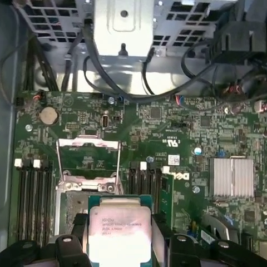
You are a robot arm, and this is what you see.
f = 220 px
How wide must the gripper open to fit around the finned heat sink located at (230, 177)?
49 mm
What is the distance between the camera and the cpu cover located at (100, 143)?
231 mm
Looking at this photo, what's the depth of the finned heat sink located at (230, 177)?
240 mm
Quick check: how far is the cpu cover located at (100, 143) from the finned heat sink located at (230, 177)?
148 mm
